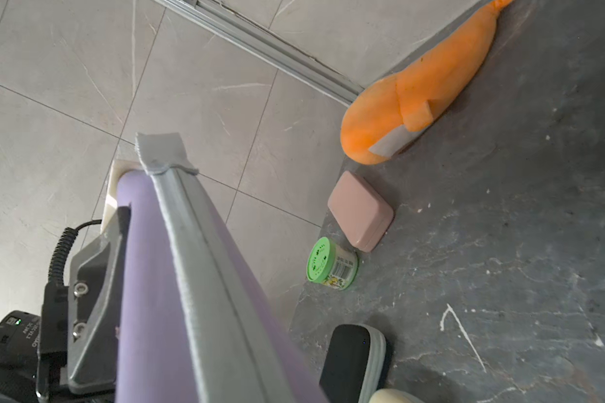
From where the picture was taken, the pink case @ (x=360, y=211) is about forty-eight centimetres away.
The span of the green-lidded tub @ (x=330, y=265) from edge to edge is eight centimetres.
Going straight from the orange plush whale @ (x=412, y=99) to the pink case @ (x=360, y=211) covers fifteen centimetres.
